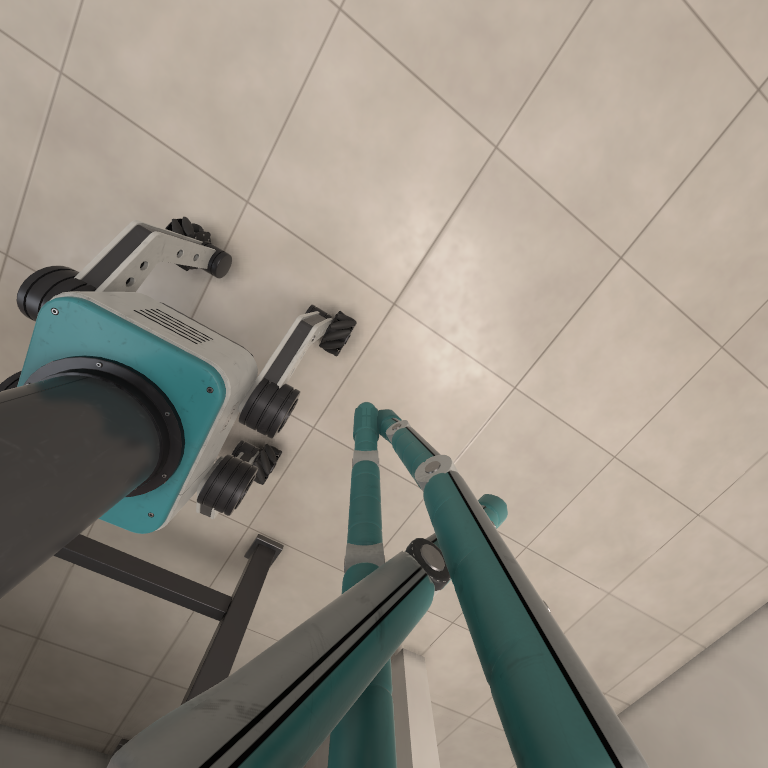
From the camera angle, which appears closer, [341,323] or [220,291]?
[341,323]

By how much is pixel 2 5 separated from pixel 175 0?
0.320 meters

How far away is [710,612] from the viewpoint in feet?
3.613

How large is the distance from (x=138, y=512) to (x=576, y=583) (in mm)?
1298

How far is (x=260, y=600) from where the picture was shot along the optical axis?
3.305 ft

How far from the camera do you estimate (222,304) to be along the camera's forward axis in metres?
0.724

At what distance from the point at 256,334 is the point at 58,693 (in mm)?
1603

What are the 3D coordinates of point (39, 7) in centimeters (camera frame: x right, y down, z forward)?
(-64.8, -70.8, 55.7)

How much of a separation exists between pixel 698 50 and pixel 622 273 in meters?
0.435

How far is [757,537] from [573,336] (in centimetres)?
102.6

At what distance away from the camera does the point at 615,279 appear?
73.9cm

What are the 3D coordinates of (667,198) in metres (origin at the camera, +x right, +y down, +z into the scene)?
(0.660, -0.432, 0.690)

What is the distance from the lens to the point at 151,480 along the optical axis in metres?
0.401

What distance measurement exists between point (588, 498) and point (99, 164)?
152.9 cm

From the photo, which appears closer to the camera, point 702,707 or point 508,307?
point 508,307

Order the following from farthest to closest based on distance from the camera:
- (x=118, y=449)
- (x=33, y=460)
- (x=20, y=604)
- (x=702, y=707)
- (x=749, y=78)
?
(x=702, y=707) > (x=20, y=604) > (x=749, y=78) > (x=118, y=449) > (x=33, y=460)

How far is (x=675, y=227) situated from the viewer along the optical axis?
70.9 centimetres

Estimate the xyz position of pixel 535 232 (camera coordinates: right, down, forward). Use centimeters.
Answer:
(35.8, -35.8, 70.1)

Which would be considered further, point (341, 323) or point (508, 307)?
point (508, 307)

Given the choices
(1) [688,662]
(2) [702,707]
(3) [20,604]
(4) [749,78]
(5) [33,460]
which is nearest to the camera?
(5) [33,460]

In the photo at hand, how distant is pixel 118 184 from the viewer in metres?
0.644

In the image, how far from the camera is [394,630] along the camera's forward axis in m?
0.063

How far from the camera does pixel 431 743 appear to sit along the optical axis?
0.896 metres
